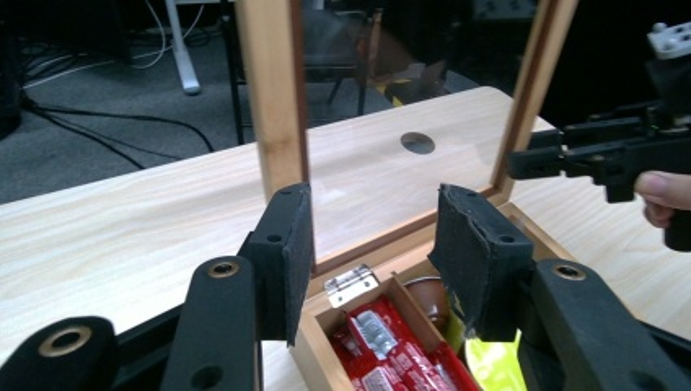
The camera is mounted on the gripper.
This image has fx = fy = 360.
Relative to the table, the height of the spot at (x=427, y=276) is 6.3 cm.
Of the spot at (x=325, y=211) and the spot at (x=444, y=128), the spot at (x=444, y=128) is higher.
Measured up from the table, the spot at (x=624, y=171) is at 16.7 cm.
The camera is 29.9 cm above the table.
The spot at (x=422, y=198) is 10.4 cm above the table.
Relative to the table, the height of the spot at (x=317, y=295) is 7.4 cm.
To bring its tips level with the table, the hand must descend 21.3 cm.
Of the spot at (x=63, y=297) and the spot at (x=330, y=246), the spot at (x=63, y=297) is lower.
